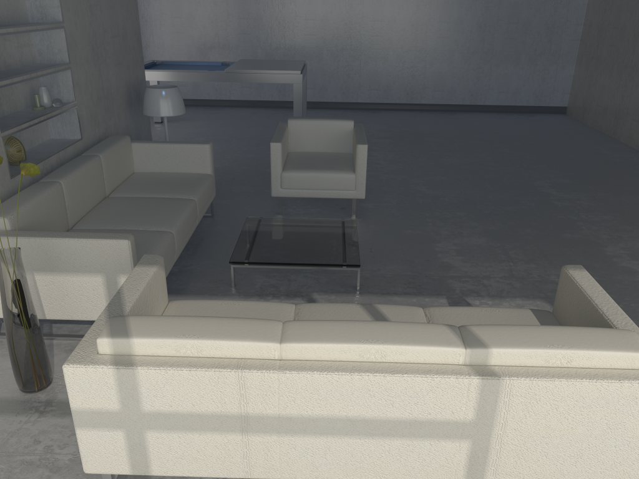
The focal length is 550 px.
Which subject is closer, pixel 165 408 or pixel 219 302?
pixel 165 408

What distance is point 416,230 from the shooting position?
4224 millimetres

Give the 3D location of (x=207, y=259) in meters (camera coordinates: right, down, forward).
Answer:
(-0.75, 0.14, 3.70)

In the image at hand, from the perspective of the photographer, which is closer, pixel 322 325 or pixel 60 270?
pixel 322 325

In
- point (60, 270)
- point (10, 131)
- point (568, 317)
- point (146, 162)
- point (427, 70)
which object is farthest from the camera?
point (427, 70)

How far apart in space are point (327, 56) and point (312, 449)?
7.52 meters

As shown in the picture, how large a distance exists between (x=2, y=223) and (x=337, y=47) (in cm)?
669

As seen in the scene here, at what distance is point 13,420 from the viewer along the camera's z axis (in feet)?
7.49

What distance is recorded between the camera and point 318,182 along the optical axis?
4.33 meters

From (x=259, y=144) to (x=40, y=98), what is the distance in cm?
326

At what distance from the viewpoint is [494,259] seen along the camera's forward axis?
3.78 metres

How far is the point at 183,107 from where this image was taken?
459cm

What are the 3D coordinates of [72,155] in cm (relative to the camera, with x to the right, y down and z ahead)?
(-166, -56, 372)

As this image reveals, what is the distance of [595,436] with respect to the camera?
5.65 feet

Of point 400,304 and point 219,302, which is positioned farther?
point 400,304

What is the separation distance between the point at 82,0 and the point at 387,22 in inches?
212

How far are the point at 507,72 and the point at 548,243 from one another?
17.3ft

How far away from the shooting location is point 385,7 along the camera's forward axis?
26.7 feet

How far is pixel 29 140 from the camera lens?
141 inches

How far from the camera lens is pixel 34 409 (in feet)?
7.69

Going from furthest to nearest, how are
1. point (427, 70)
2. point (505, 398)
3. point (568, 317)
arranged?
point (427, 70), point (568, 317), point (505, 398)

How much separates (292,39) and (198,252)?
5.53 m

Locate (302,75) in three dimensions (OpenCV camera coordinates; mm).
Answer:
(-190, -1883, 6361)
